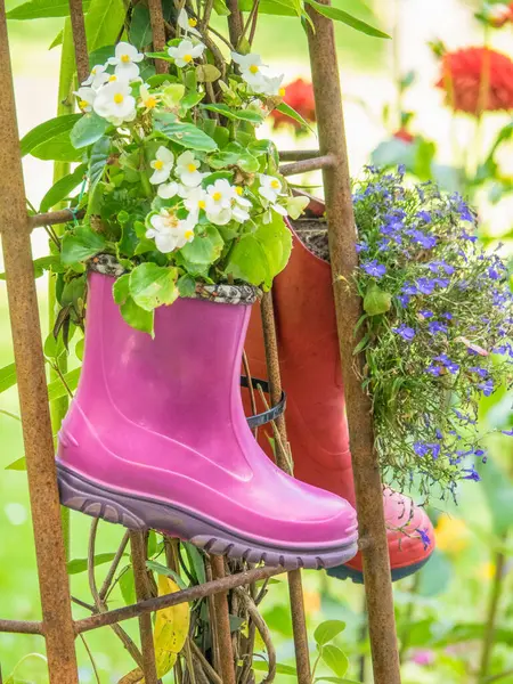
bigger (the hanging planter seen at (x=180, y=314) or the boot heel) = hanging planter
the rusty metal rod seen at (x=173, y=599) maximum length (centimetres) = 15
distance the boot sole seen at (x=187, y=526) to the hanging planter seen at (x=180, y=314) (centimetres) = 14
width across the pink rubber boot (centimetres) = 22
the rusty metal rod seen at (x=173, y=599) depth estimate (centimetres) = 112
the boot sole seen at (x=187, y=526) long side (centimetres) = 20
